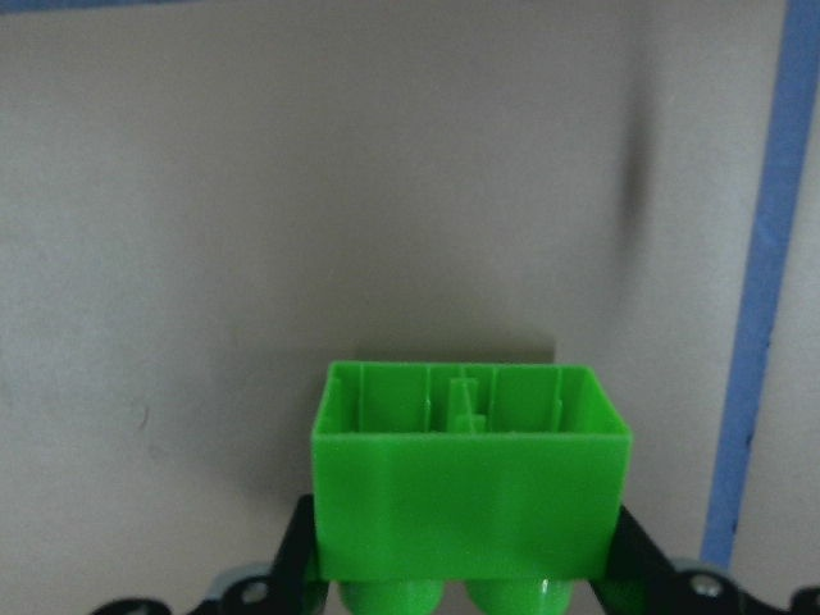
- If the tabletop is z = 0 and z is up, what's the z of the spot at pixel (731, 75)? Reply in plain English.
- Its height is 0mm.
